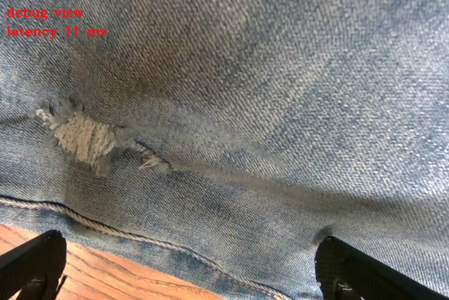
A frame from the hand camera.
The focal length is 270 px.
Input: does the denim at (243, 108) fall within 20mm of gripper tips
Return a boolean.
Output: false
